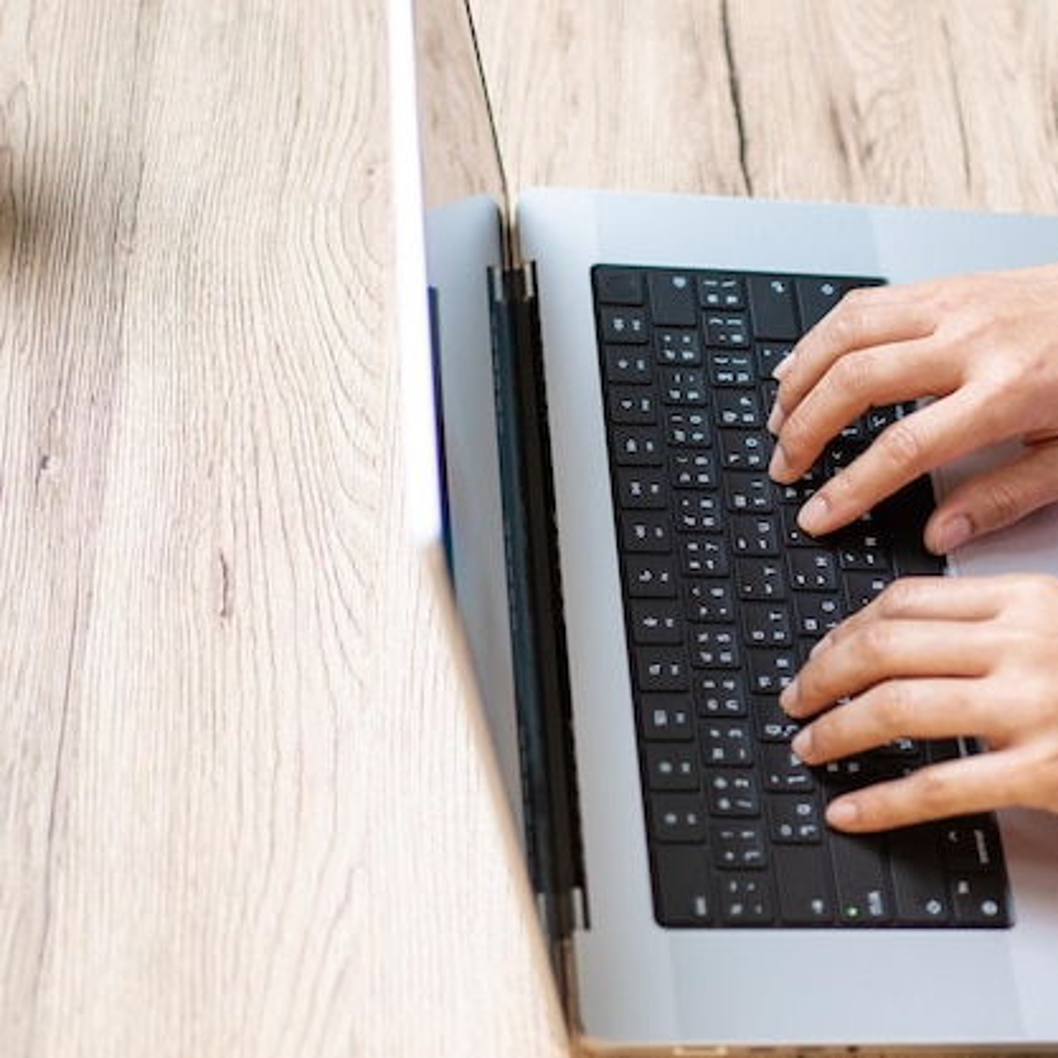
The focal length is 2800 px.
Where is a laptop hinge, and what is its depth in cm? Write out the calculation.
Location: (536, 610)
Edge pixels: (511, 270), (556, 960)
Size in pixels = sqrt((556 - 511)^2 + (960 - 270)^2) = 691 px
Actual size ≈ 24.7 cm
Distance from the camera = focal length * actual size / size in pixels = 2800 * 24.7 / 691 = 100.1 cm
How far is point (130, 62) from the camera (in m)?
1.126
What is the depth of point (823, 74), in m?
1.192
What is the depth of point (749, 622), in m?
1.028
